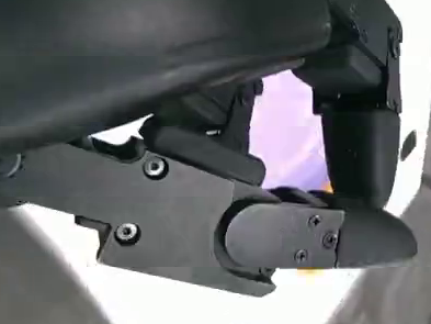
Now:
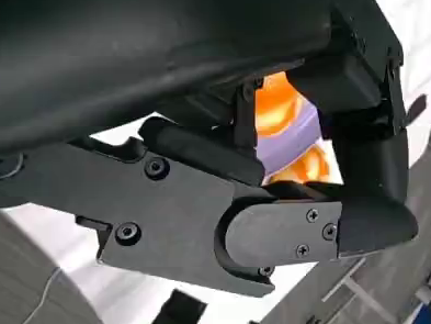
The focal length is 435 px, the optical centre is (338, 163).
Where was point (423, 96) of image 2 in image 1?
[413, 132]
